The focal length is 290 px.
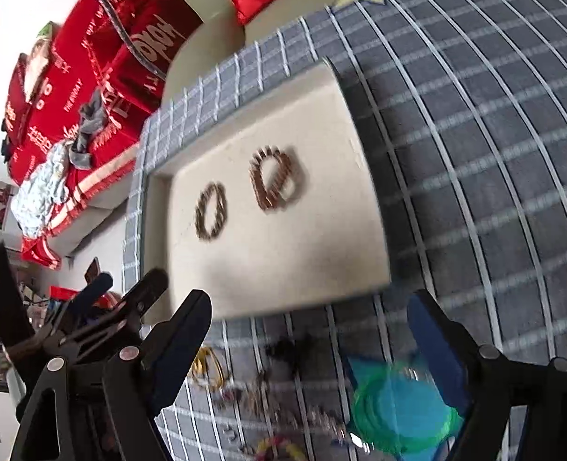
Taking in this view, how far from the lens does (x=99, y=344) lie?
0.469ft

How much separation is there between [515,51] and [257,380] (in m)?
0.389

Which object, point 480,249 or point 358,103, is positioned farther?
point 358,103

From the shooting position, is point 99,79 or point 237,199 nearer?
point 237,199

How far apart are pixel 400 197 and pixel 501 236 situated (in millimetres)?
83

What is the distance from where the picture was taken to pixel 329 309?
0.716 feet

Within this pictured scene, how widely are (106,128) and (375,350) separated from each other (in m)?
1.303

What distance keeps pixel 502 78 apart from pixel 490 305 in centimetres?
18.6

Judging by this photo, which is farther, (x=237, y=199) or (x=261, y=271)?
(x=237, y=199)

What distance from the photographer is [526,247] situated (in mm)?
142

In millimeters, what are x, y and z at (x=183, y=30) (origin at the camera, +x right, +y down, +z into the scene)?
(-457, -857, 976)

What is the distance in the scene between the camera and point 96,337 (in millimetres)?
152

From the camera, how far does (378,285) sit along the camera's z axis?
0.168 metres

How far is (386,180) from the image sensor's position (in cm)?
21.3

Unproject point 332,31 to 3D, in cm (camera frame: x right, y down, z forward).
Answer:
(5.6, -24.3, 28.7)

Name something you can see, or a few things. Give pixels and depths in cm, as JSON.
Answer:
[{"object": "checked cloth", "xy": [525, 161], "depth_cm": 14.9}]

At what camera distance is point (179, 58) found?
2.171 feet

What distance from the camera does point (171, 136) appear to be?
0.438 meters
